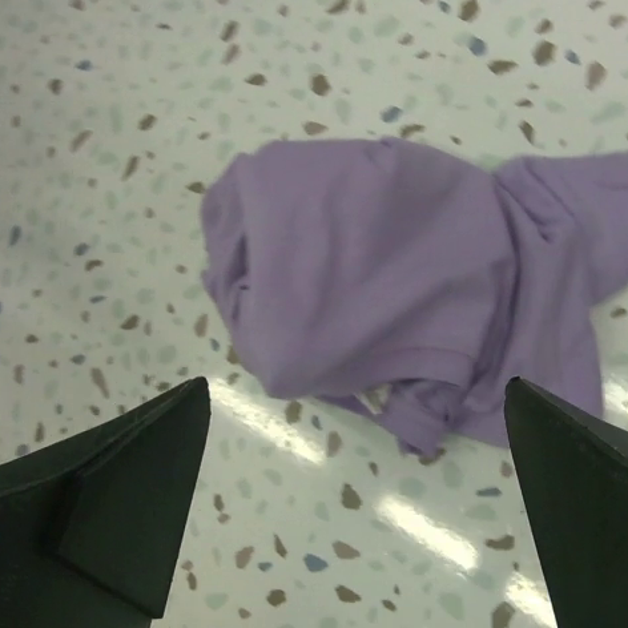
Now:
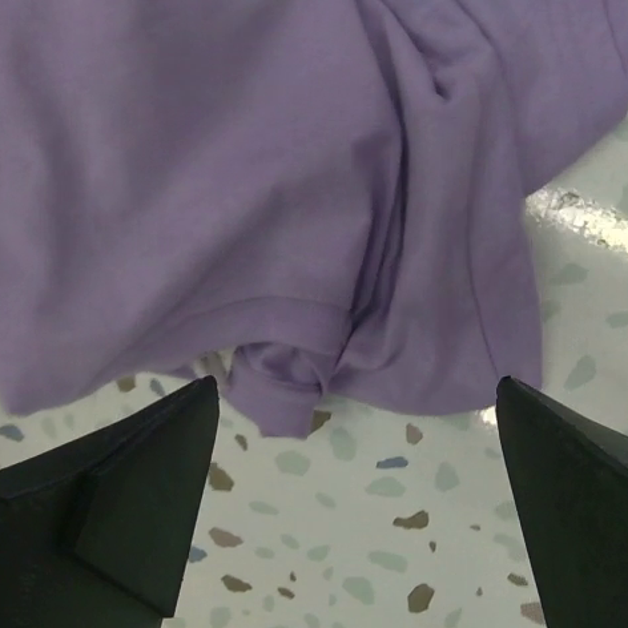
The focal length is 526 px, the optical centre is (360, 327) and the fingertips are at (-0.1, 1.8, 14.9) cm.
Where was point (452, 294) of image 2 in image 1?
[544, 362]
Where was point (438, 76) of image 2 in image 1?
[542, 230]
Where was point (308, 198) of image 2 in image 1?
[459, 290]
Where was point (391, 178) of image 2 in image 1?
[509, 286]
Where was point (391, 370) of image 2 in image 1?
[497, 415]
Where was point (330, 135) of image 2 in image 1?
[476, 257]
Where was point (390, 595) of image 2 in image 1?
[477, 611]
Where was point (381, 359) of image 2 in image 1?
[490, 405]
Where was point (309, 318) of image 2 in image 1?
[451, 362]
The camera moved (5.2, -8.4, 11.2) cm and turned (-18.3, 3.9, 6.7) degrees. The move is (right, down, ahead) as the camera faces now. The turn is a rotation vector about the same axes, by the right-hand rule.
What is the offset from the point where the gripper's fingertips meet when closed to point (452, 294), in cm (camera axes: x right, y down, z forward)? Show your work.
In image 1: (544, 362)
Lens distortion: small
With the camera's turn undone = (544, 362) rotated by (18.3, -3.9, -6.7) degrees = (503, 172)
Parallax in y = 172 - 294 = -122 px
Pixels from centre = 172 - 327 = -155 px
Depth = (focal length * move down - pixels from centre * move ahead) / parallax = (526 * (-8.4) - (-155) * 11.2) / (-122) = (-4418.4 - (-1736)) / (-122) = -2682.4 / (-122) = 22.0 cm
Right of the camera = (x - centre x) * depth / focal length = (452 - 360) * 22.0 / 526 = 3.8 cm
Down from the camera = (y - centre y) * depth / focal length = (294 - 327) * 22.0 / 526 = -1.4 cm
Offset = (right, down, depth) - fingertips = (3.8, -1.4, 22.0) - (-0.1, 1.8, 14.9) = (3.9, -3.2, 7.1) cm
Between the fingers? no
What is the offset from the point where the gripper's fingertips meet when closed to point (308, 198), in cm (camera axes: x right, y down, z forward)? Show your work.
In image 1: (459, 290)
Lens distortion: small
With the camera's turn undone = (459, 290) rotated by (18.3, -3.9, -6.7) degrees = (413, 102)
Parallax in x = 413 - 308 = 105 px
Pixels from centre = 413 - 360 = 53 px
Depth = (focal length * move right - pixels from centre * move ahead) / parallax = (526 * 5.2 - 53 * 11.2) / 105 = (2735.2 - 593.6) / 105 = 2141.6 / 105 = 20.4 cm
Right of the camera = (x - centre x) * depth / focal length = (308 - 360) * 20.4 / 526 = -2.0 cm
Down from the camera = (y - centre y) * depth / focal length = (198 - 327) * 20.4 / 526 = -5.0 cm
Offset = (right, down, depth) - fingertips = (-2.0, -5.0, 20.4) - (-0.1, 1.8, 14.9) = (-1.9, -6.8, 5.5) cm
Between the fingers? no
